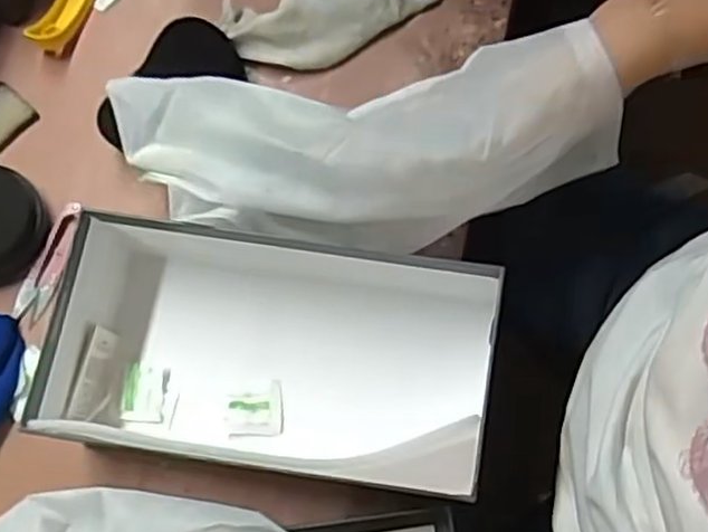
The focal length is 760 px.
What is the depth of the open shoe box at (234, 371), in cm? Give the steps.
Edges: (47, 325), (490, 389)
Physical span ≈ 32.6 cm
Span in the image = √((490 - 47)² + (389 - 325)²) = 448 px
Depth = focal length × physical span / span in the image = 760 × 32.6 / 448 = 55.3 cm
